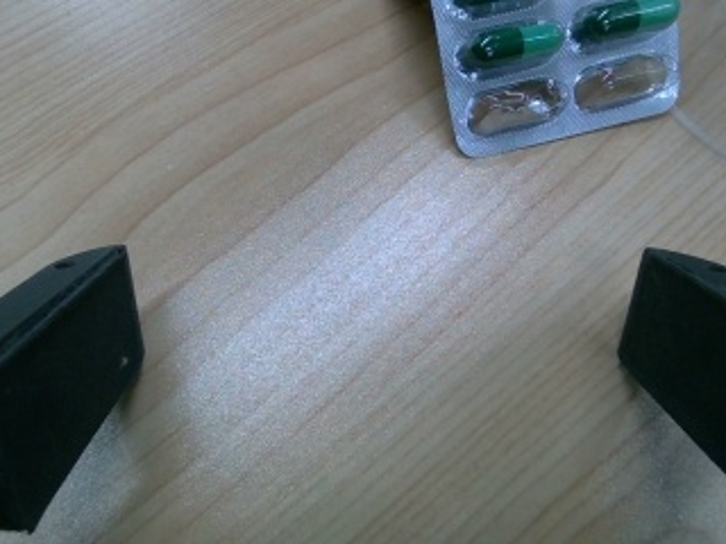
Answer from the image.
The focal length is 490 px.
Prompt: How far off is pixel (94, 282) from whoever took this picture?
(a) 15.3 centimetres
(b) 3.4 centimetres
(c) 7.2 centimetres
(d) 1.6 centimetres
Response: (c) 7.2 centimetres

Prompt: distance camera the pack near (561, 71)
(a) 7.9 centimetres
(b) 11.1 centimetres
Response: (b) 11.1 centimetres

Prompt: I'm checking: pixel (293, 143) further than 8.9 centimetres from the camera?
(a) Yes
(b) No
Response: (a) Yes

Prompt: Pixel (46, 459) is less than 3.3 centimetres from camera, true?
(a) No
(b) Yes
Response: (a) No

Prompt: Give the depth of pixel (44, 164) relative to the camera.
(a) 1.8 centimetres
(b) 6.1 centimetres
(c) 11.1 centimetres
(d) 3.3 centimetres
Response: (c) 11.1 centimetres

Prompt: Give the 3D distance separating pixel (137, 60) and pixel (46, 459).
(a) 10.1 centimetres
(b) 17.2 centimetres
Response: (a) 10.1 centimetres

